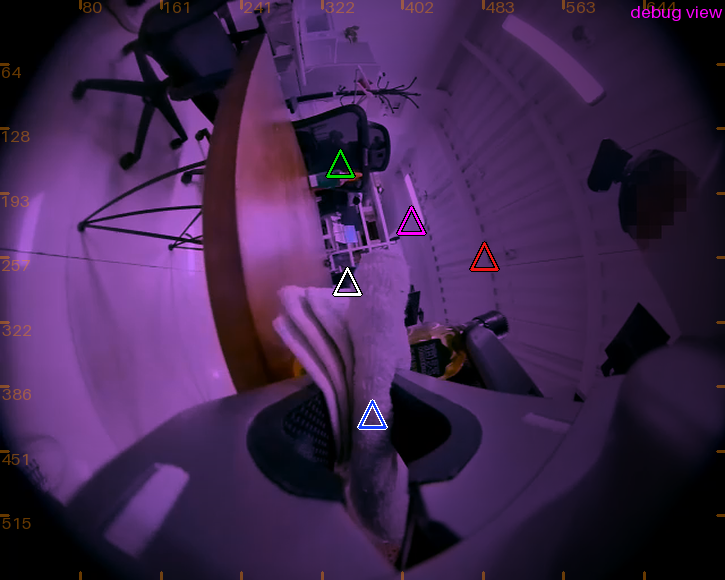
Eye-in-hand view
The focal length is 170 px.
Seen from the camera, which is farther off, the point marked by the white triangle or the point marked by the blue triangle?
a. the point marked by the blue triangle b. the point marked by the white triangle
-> b
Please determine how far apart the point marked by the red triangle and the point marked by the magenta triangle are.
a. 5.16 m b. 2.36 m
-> b
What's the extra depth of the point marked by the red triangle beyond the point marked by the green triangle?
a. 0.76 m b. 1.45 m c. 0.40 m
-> b
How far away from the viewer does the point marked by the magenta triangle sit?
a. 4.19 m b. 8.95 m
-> a
